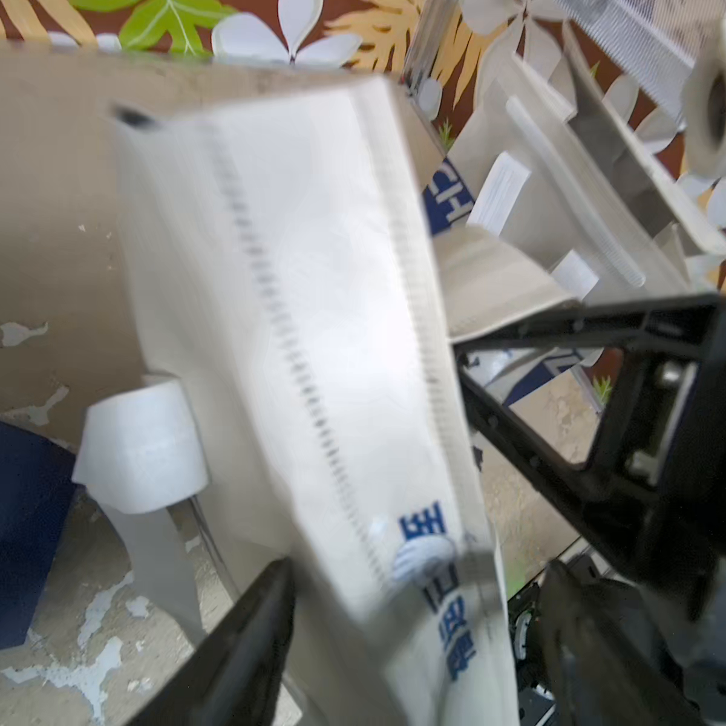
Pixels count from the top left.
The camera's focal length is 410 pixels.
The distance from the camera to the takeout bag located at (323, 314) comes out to 7.1 cm.
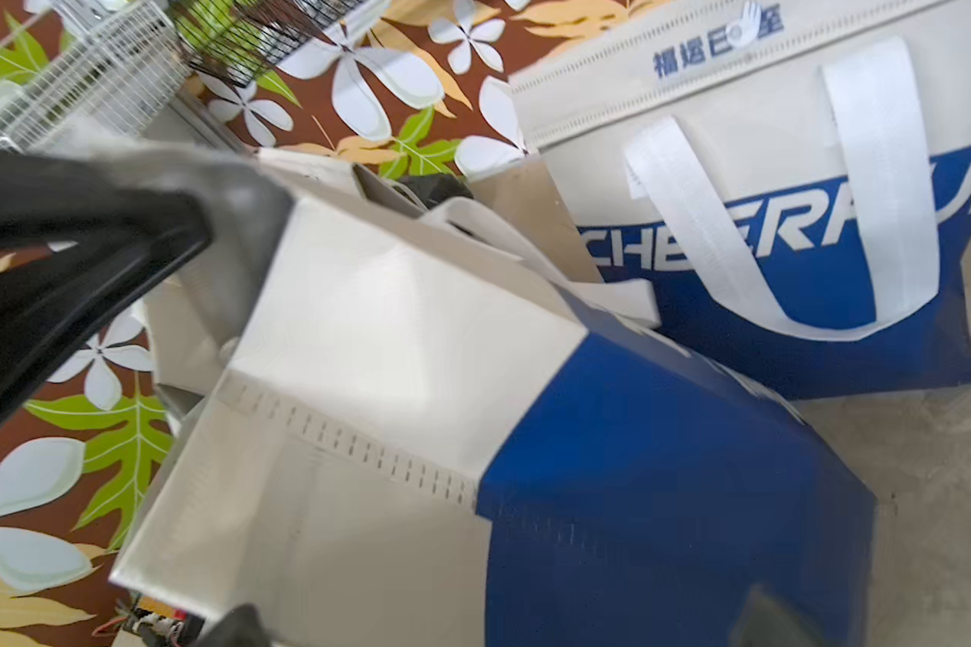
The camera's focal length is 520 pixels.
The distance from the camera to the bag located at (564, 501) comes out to 15.7 cm.
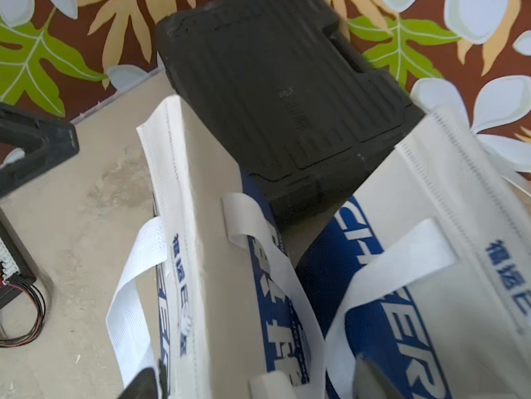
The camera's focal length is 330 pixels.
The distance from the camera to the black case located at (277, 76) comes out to 44.9 cm.
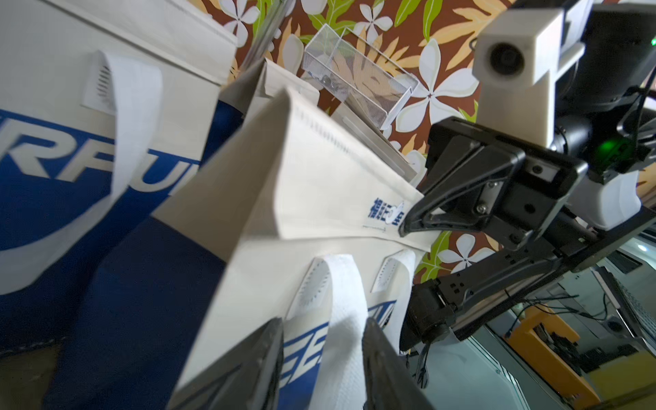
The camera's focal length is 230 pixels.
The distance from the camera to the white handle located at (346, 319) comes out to 9.5 cm.
